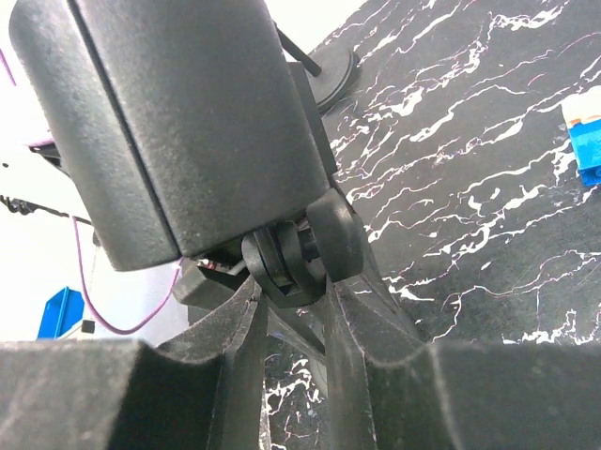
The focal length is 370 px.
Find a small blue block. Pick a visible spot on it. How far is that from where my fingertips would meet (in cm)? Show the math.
Where the fingertips would meet: pixel (297, 277), depth ≈ 14.9 cm
Small blue block: pixel (585, 135), depth ≈ 27.8 cm
Ahead = object depth - fingertip depth = 27.8 - 14.9 = 12.9 cm
Right of the fingertips ≈ 21.8 cm
Down from the fingertips ≈ -9.1 cm
Straight-line distance = √(ahead² + right² + down²) = √(12.9² + 21.8² + (-9.1)²) = 26.9 cm
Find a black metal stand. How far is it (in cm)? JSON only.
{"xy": [332, 67], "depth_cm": 53.5}
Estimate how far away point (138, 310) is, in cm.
73.4
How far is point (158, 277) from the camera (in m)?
0.722
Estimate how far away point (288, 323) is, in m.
0.231
